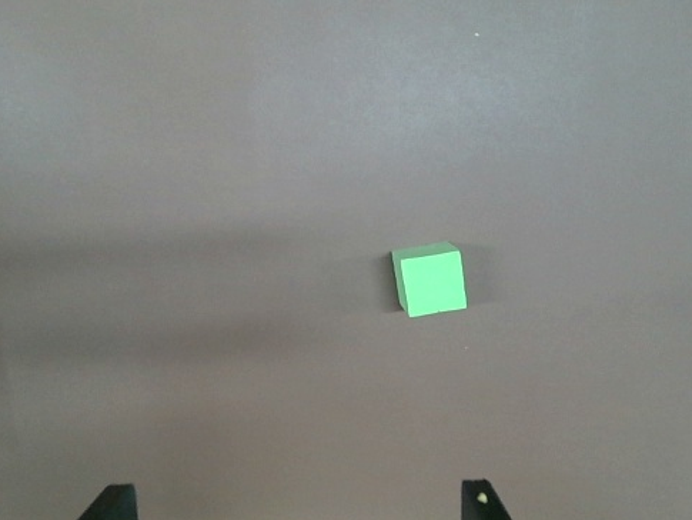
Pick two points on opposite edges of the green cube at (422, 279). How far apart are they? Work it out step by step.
Physical span ~ 6.6 cm
Opposite edges: (396, 284), (462, 274)
Span in pixels = sqrt((462 - 396)**2 + (284 - 274)**2) = 67 px
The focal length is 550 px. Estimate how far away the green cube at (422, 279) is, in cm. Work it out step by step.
Distance = focal length * physical span / span in pixels = 550 * 6.6 / 67 = 54.2 cm
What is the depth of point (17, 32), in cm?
53.9
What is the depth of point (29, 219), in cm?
58.3
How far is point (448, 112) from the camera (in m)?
0.558
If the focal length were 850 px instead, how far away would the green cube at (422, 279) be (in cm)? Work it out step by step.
Distance = focal length * physical span / span in pixels = 850 * 6.6 / 67 = 83.7 cm
